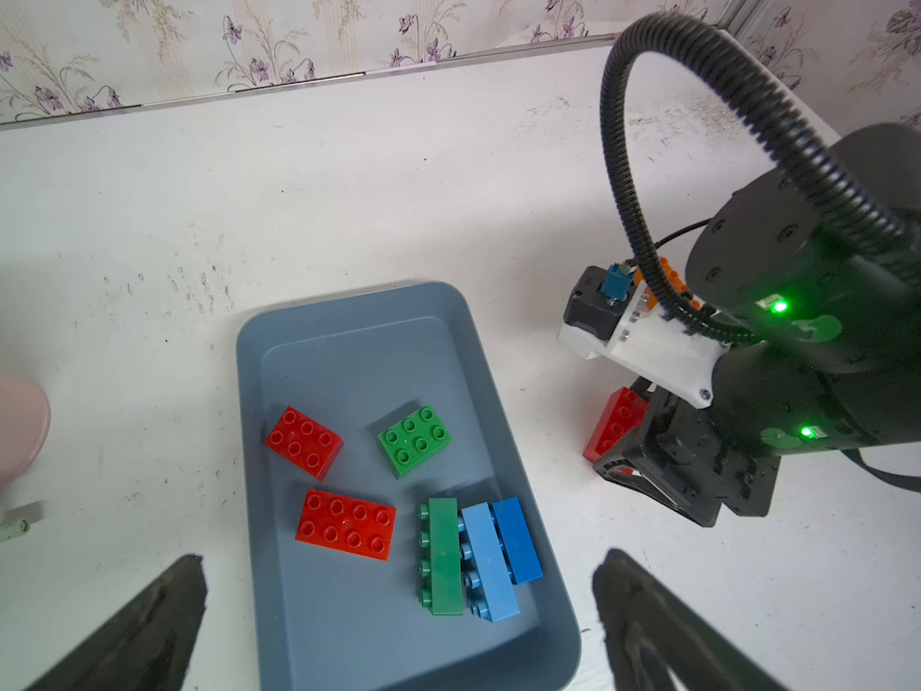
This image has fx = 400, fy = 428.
Q: To put the grey-blue tray at (369,356) at the red lego brick at (349,525), which way in the frame must it move? Answer with up or down. Format: JSON
A: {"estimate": "down"}
Q: To move the green brick at (416,436) onto the spot where the red lego brick at (349,525) is, which way and how far in camera left/right, up/down and forward/back? Give it in m. Positive means right and down and forward. Format: JSON
A: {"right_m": -0.046, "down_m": 0.050, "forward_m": -0.027}
